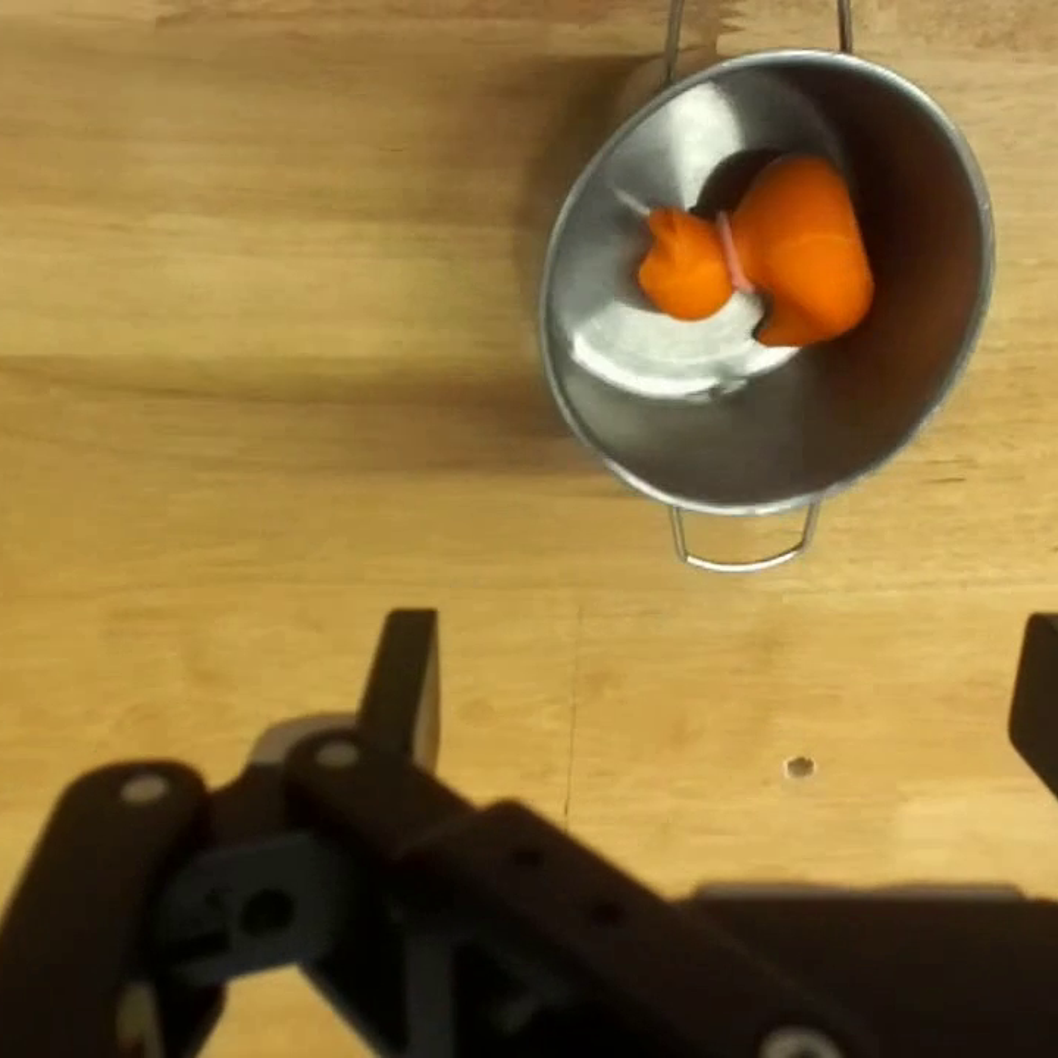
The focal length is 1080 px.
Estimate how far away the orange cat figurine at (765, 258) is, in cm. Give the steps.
True span ~ 5.1 cm
Edge pixels: (644, 292), (858, 233)
Span in the image = sqrt((858 - 644)**2 + (292 - 233)**2) = 222 px
Depth = focal length * true span / span in the image = 1080 * 5.1 / 222 = 24.8 cm
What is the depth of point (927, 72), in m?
0.269
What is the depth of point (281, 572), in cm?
31.8
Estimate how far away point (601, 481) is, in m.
0.314
